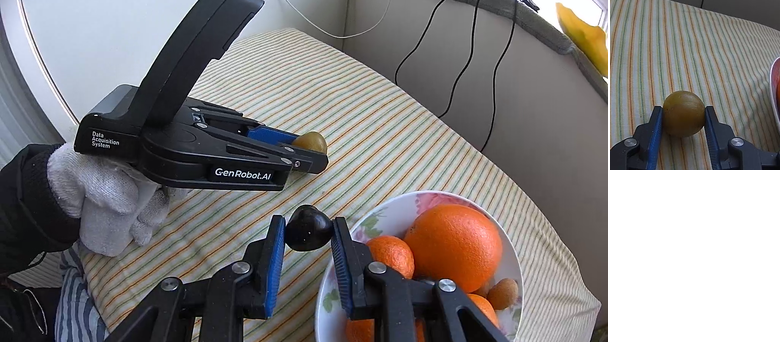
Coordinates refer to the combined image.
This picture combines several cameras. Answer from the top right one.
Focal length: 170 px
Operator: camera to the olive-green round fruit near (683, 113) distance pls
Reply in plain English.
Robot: Seen from the camera, the olive-green round fruit near (683, 113) lies at a depth of 10.8 centimetres.
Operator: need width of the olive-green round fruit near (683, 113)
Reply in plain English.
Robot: The olive-green round fruit near (683, 113) is roughly 2.9 centimetres across.
